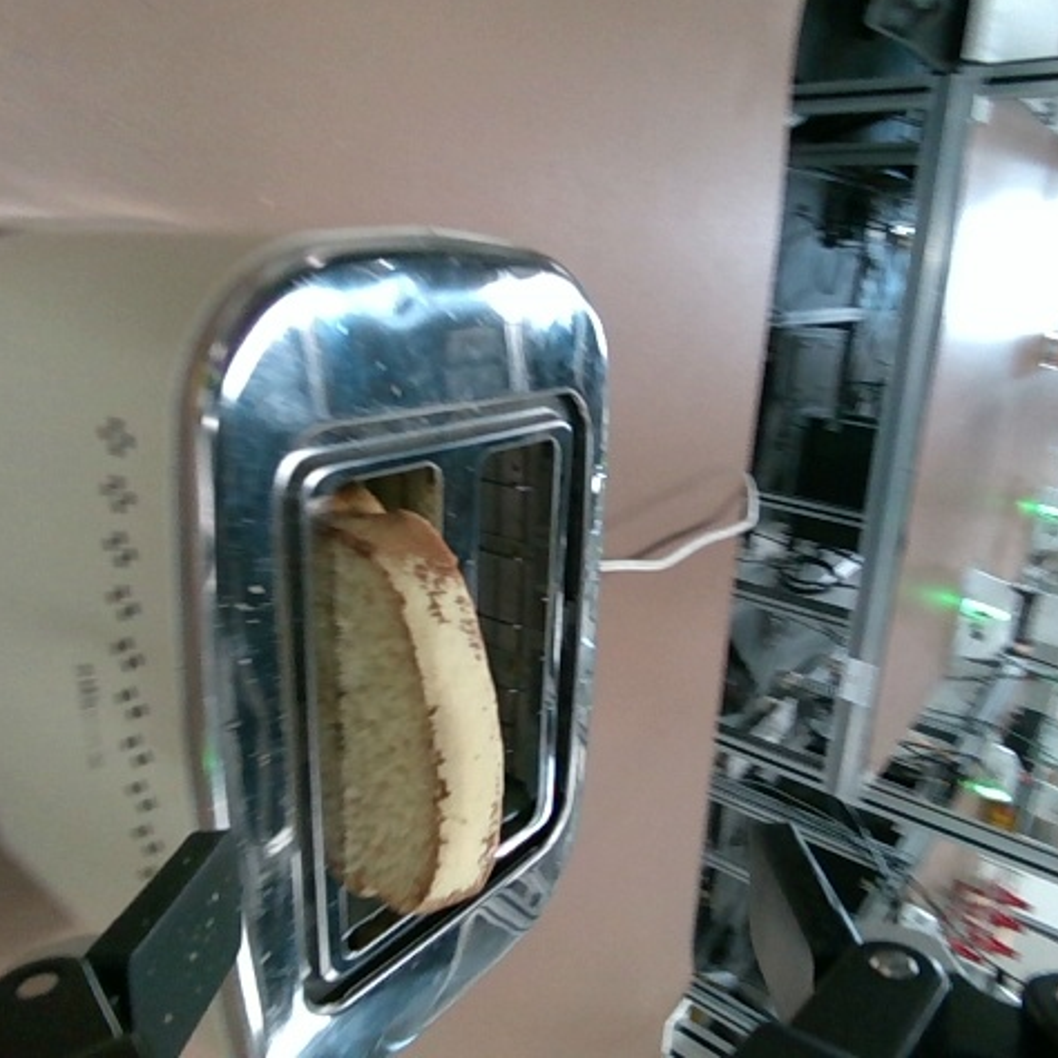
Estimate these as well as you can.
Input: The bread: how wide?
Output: About 43 mm.
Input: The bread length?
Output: Estimated 102 mm.
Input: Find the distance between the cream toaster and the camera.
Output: 216 mm from the camera.
